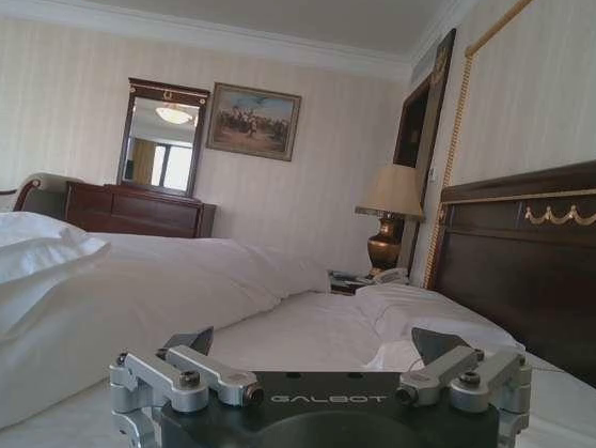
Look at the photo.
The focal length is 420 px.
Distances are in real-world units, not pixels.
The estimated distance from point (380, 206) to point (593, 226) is 144 cm.
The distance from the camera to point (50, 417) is 58 cm.
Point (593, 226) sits 103 cm from the camera.
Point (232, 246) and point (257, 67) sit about 293 cm from each other.
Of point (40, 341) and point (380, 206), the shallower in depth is point (40, 341).
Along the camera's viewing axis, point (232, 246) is 129 cm out.
